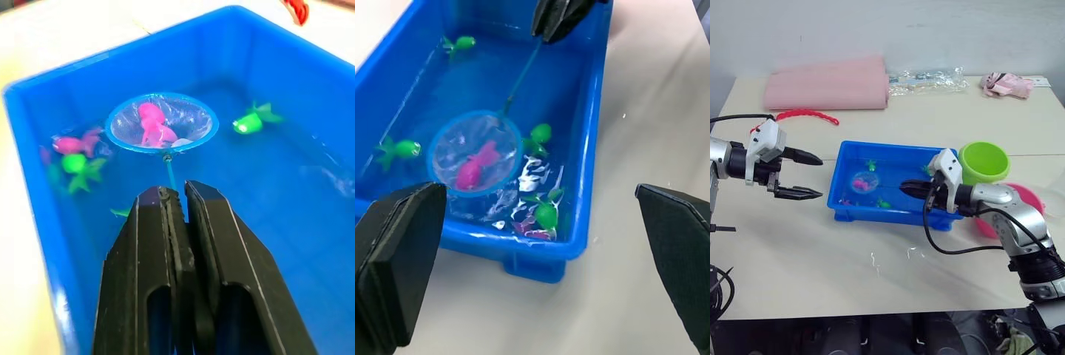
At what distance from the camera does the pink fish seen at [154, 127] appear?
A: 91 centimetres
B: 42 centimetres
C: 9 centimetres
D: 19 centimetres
D
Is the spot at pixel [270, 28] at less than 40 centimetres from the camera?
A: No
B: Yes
B
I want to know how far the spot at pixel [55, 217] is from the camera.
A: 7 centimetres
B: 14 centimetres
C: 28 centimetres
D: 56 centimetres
B
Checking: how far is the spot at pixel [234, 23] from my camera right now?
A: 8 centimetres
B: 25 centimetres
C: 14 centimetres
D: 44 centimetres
B
